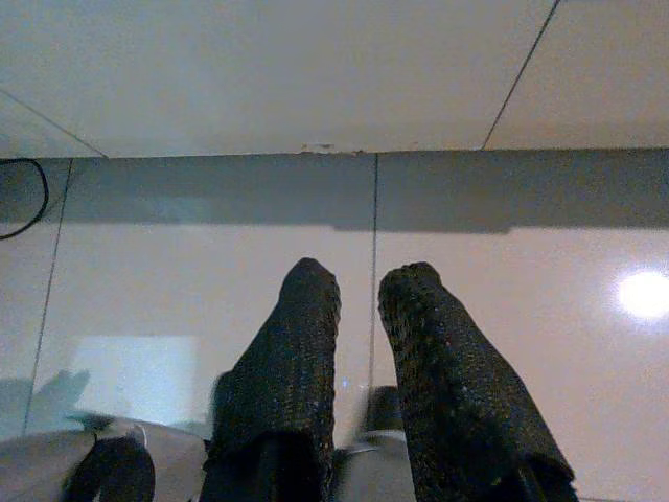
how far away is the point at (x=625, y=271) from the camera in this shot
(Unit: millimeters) around 629 millimeters
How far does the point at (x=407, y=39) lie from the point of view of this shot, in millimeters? around 399 millimeters
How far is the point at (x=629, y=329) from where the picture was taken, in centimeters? around 61.2 centimeters
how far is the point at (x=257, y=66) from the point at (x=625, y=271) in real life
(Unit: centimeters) around 59.7 centimeters
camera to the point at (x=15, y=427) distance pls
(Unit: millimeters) around 690 millimeters
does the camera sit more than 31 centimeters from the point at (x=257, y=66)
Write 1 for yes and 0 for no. 1
